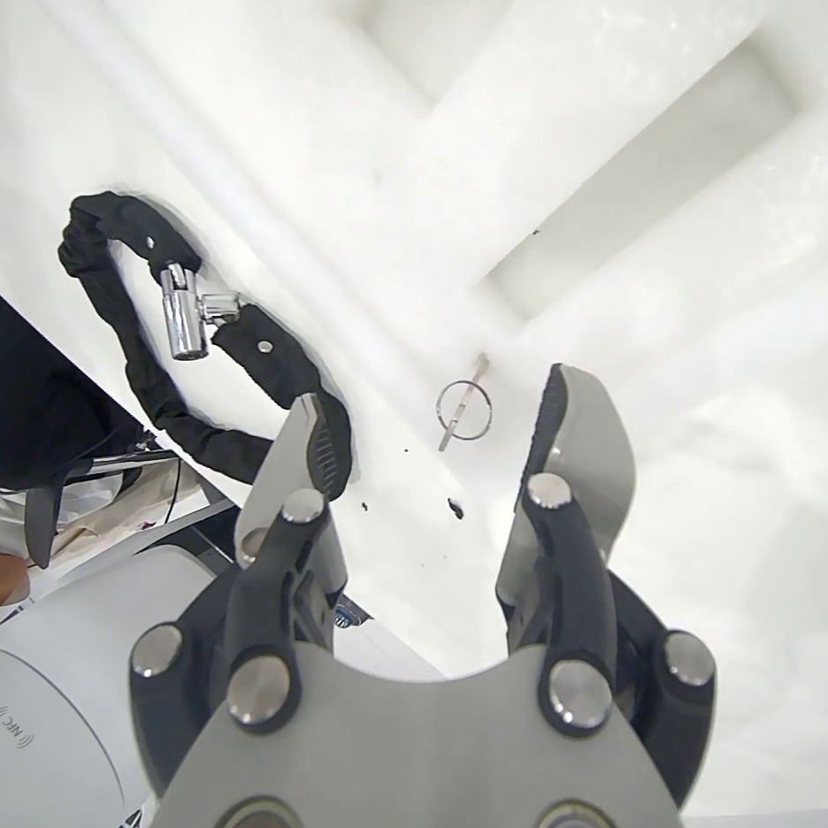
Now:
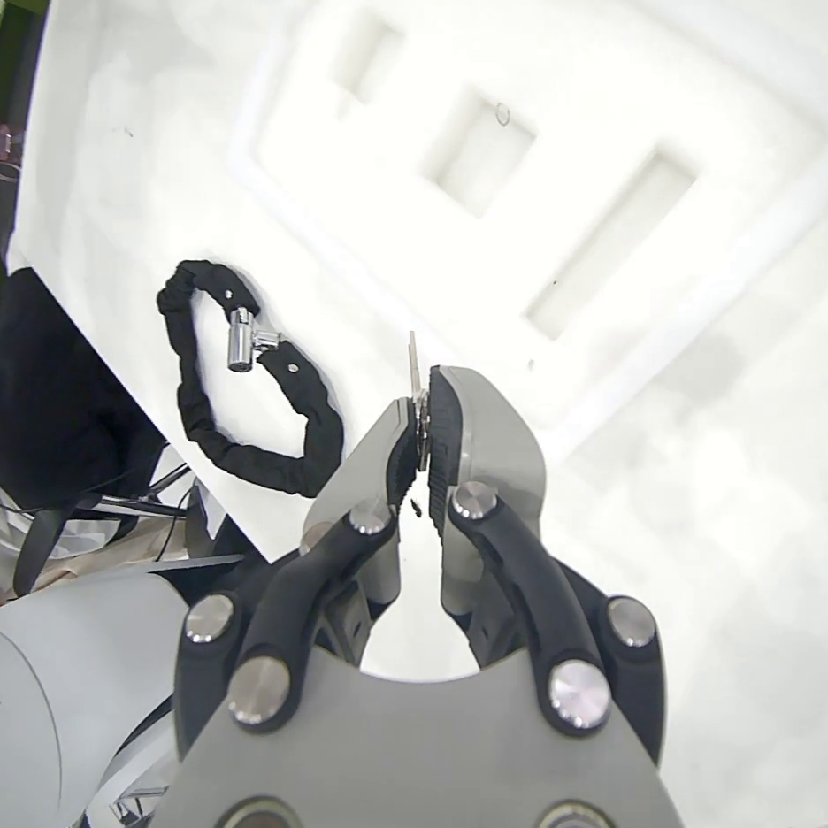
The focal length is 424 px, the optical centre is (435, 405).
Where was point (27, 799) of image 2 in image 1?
[89, 811]
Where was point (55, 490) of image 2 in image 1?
[35, 471]
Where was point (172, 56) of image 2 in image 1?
out of view
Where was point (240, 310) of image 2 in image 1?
[171, 269]
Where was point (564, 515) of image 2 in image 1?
[656, 528]
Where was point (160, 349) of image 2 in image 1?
[89, 318]
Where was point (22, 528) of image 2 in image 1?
[19, 501]
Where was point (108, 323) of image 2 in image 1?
[23, 283]
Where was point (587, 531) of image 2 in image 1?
[687, 547]
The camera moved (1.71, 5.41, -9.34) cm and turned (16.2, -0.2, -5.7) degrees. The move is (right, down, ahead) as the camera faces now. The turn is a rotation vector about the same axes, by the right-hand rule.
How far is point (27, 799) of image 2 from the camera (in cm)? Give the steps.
Same point in image 1: (89, 811)
Lens distortion: too large to triangulate
Estimated depth ≈ 30.7 cm
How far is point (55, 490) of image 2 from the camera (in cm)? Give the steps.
Same point in image 1: (35, 471)
Lens distortion: too large to triangulate
Estimated depth ≈ 57.3 cm
